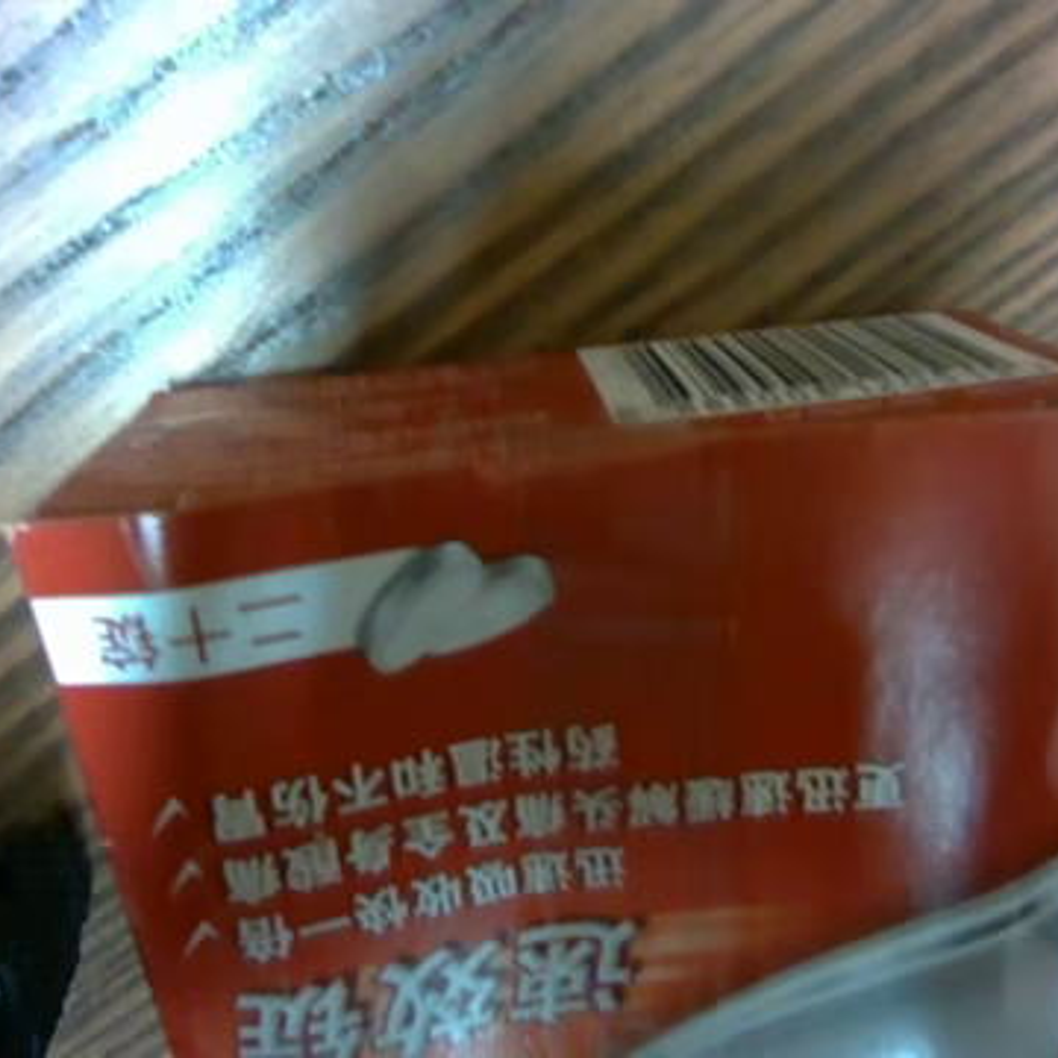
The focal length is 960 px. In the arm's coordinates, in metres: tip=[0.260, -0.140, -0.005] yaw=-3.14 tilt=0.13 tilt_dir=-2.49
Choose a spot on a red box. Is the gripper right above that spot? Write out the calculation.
Red box: pixel (592, 656)
Going straight down, the gripper lands at: (513, 840)
Gap right in the image ≈ 0.002 m
Gap up in the image ≈ 0.036 m
Image right, in the arm's axes = (cos(yaw), sin(yaw)) = (cos(-3.14), sin(-3.14)) = (-1.000, -0.002)
Image up, in the arm's axes = (-sin(yaw), cos(yaw)) = (0.002, -1.000)
Move = gap right × image right + gap up × image up = 0.002 × (-1.000, -0.002) + 0.036 × (0.002, -1.000) = (-0.002, -0.036) m
Goal = tip + move = (0.260, -0.140) + (-0.002, -0.036) = (0.258, -0.176) m
Distance to move = √((-0.002)² + (-0.036)²) = 0.036 m
Lined up (within 0.02 m)? 0.036 ≥ 0.02, so no
